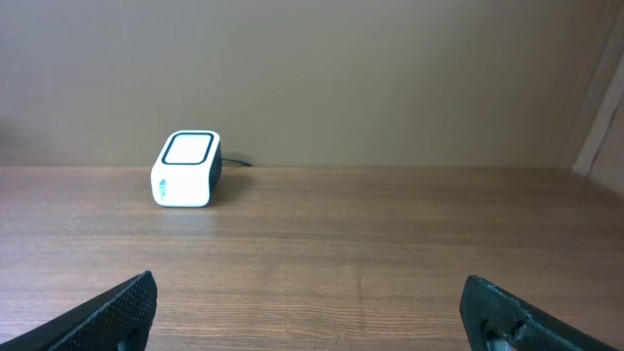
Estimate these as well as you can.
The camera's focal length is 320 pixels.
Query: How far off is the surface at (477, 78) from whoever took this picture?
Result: around 576 mm
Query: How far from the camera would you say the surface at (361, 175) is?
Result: around 606 mm
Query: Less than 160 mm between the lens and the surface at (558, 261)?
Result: no
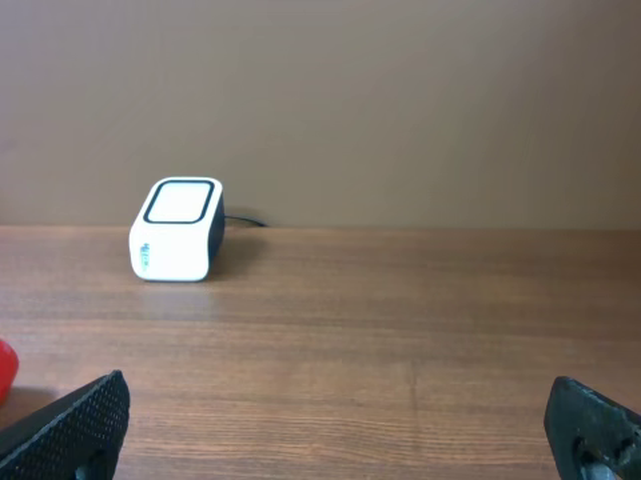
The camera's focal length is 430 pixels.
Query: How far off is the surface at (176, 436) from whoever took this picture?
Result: around 308 mm
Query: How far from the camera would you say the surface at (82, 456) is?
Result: around 81 mm
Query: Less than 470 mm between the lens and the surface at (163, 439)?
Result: yes
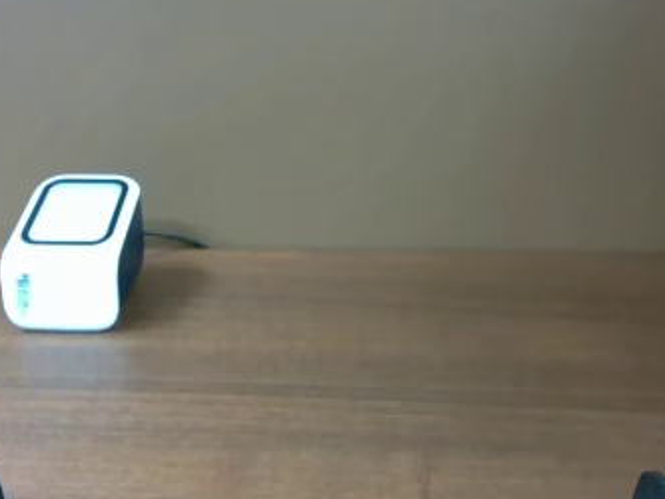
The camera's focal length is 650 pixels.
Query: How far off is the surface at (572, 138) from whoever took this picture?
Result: around 609 mm
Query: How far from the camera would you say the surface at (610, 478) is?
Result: around 360 mm
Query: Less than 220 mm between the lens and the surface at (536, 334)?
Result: no
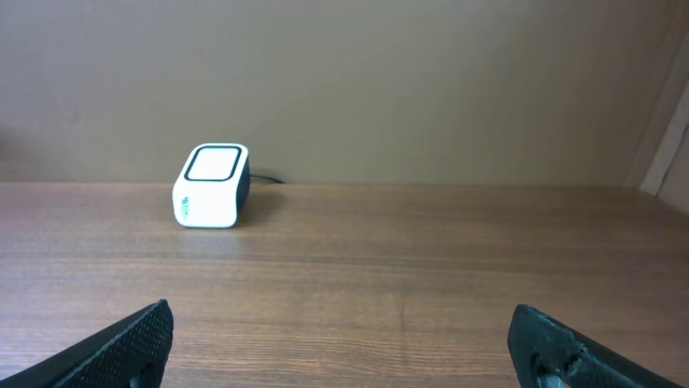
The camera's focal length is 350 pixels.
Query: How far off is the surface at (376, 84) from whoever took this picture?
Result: around 571 mm
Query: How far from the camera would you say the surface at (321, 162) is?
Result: around 628 mm
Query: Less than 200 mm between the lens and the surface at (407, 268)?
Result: no
